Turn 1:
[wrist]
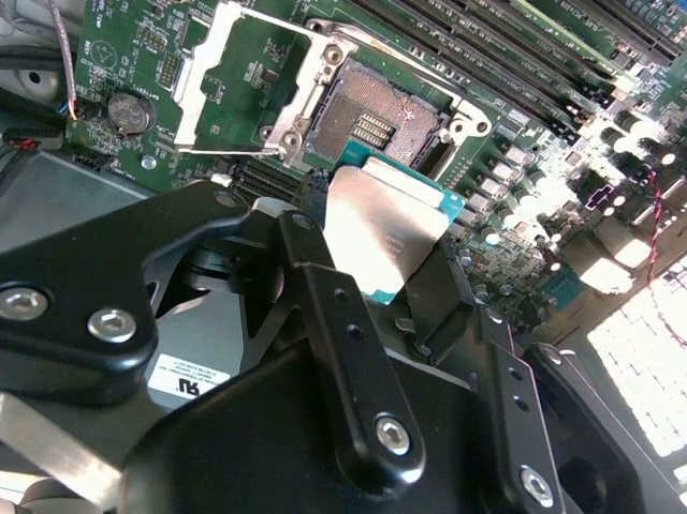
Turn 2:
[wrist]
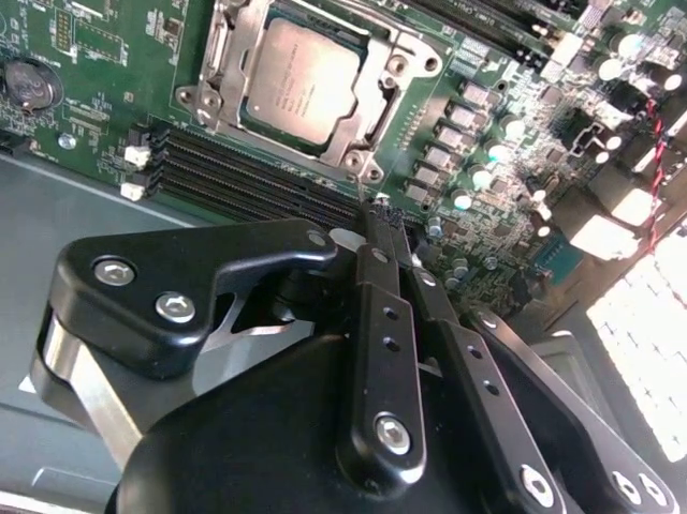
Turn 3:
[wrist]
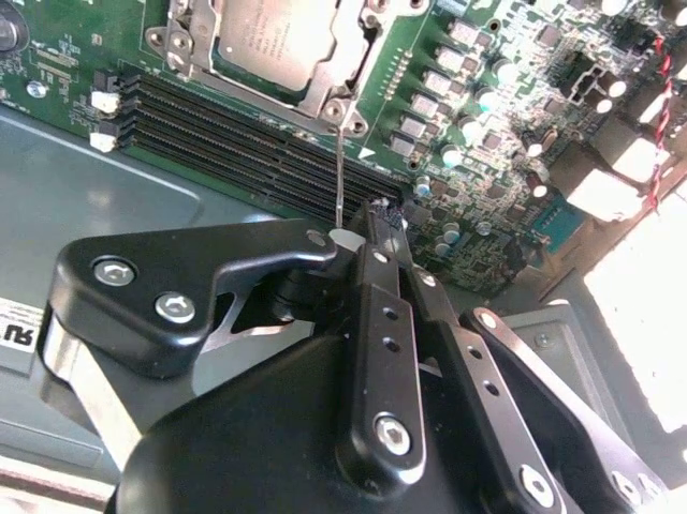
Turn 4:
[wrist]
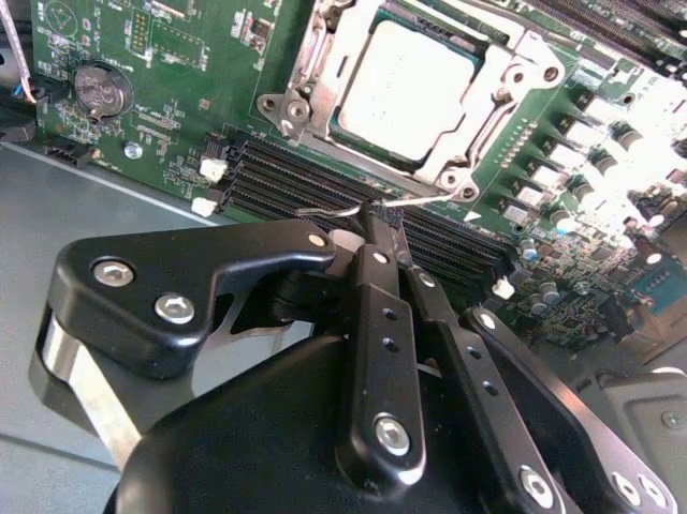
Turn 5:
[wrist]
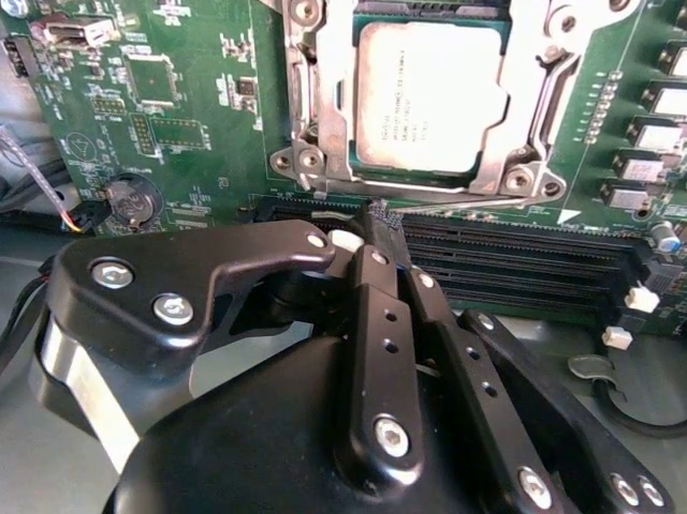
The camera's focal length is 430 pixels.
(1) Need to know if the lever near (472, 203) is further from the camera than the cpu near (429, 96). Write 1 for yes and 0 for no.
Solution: 1
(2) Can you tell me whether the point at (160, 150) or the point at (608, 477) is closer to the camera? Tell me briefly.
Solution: I'd say the point at (608, 477).
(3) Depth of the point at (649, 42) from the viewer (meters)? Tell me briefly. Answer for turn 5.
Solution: Somewhere near 0.113 m.
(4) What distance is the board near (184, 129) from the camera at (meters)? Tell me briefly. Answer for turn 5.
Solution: Maybe 0.156 m.
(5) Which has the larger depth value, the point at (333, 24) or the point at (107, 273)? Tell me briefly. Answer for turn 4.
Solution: The point at (333, 24) is further.
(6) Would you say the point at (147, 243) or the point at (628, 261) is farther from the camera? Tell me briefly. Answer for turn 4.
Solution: The point at (628, 261), I'd say.
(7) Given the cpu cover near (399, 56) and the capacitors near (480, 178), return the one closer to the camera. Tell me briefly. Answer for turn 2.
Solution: Closer: the cpu cover
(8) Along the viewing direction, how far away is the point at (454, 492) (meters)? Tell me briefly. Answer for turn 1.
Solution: About 0.068 m.
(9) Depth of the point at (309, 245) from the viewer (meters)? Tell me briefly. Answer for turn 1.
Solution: Estimated at 0.106 m.
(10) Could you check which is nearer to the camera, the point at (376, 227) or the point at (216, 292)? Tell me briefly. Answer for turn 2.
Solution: The point at (216, 292) is closest.
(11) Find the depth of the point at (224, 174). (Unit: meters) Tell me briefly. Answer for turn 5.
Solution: Roughly 0.164 m from the viewpoint.
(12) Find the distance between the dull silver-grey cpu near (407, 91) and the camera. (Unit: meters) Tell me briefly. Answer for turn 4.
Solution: About 0.158 m.
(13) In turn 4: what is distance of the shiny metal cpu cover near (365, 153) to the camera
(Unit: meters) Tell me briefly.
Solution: Maybe 0.180 m.
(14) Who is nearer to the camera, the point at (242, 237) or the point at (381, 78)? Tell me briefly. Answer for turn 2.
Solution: The point at (242, 237) is nearer.
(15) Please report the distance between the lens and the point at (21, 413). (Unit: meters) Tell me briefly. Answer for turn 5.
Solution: Roughly 0.148 m.
